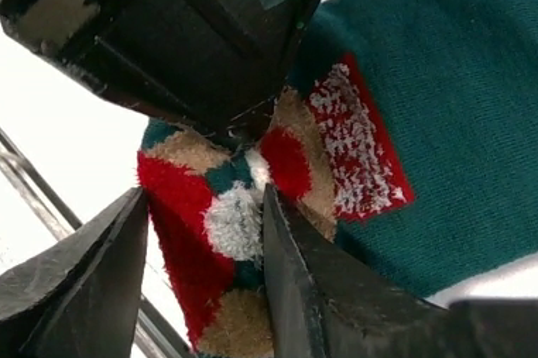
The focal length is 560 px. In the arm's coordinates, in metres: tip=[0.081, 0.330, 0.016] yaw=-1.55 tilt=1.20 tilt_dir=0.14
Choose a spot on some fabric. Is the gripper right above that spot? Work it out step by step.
Fabric: at (469, 119)
Spot straight below the gripper: (202, 205)
Error right in the picture ≈ 0.069 m
Error up in the picture ≈ 0.018 m
Picture right, in the arm's axes = (cos(yaw), sin(yaw)) = (cos(-1.55), sin(-1.55)) = (0.021, -1.000)
Picture up, in the arm's axes = (-sin(yaw), cos(yaw)) = (1.000, 0.021)
Move = error right * picture right + error up * picture up = 0.069 * (0.021, -1.000) + 0.018 * (1.000, 0.021) = (0.019, -0.069) m
Target = tip + move = (0.081, 0.330) + (0.019, -0.069) = (0.100, 0.261) m
Distance to move = sqrt(0.019^2 + (-0.069)^2) = 0.072 m
Lined up (within 0.02 m)? 0.072 >= 0.02, so no
